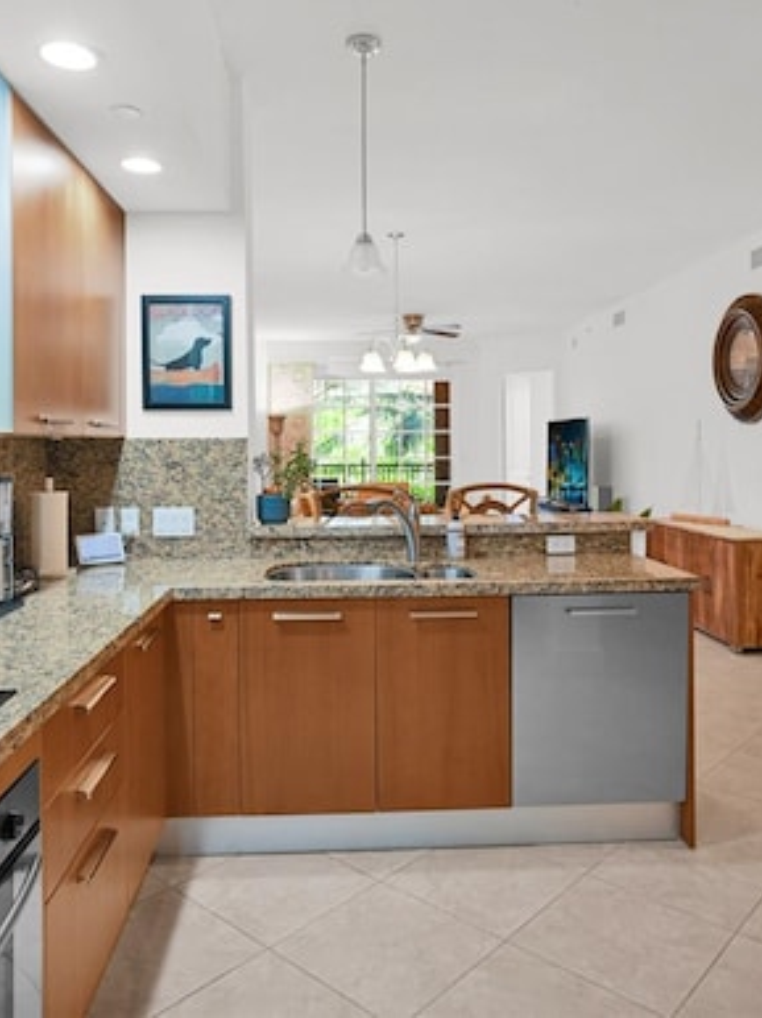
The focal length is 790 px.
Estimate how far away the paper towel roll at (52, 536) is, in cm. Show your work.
Endpoints: (48, 477), (50, 581)
True size: about 33.9 cm
Size in pixels = sqrt((50 - 48)^2 + (581 - 477)^2) = 104 px
Distance = focal length * true size / size in pixels = 790 * 33.9 / 104 = 257.5 cm
